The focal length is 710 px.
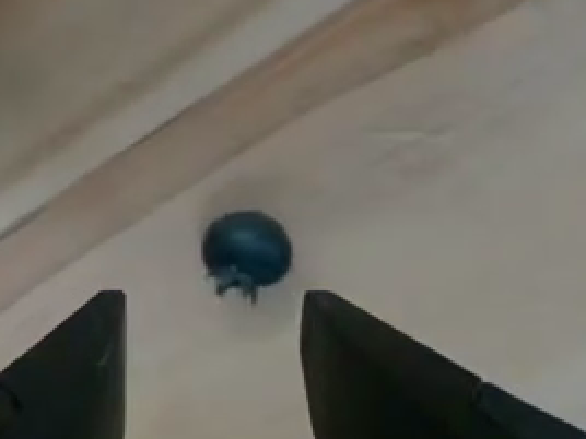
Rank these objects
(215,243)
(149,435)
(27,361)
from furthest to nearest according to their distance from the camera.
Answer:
(149,435)
(215,243)
(27,361)

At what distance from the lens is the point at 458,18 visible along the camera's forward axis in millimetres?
117

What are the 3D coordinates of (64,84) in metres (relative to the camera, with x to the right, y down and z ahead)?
(-0.036, -0.022, 0.108)

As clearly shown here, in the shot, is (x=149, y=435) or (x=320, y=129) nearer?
(x=320, y=129)

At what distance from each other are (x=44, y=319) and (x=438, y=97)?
0.263 ft

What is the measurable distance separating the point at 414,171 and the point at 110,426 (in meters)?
0.070

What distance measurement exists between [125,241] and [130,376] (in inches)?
1.23

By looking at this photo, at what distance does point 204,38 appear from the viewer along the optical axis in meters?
0.110

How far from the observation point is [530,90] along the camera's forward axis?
126 mm

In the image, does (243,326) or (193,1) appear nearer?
(193,1)

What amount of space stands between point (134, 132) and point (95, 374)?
0.167 feet

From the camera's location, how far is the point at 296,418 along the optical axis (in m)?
0.151

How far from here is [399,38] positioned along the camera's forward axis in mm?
116

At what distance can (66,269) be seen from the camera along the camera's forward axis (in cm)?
12.4

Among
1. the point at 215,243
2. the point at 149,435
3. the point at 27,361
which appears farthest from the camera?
the point at 149,435

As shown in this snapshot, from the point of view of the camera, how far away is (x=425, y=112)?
12.4cm

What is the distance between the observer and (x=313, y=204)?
12.8cm

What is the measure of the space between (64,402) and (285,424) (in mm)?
91

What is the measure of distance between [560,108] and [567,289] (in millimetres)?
38

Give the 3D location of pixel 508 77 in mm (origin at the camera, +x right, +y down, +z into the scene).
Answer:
(34, -23, 124)

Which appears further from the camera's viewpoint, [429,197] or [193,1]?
[429,197]

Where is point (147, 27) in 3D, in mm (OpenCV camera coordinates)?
(-22, -30, 107)

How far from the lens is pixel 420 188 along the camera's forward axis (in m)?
0.131
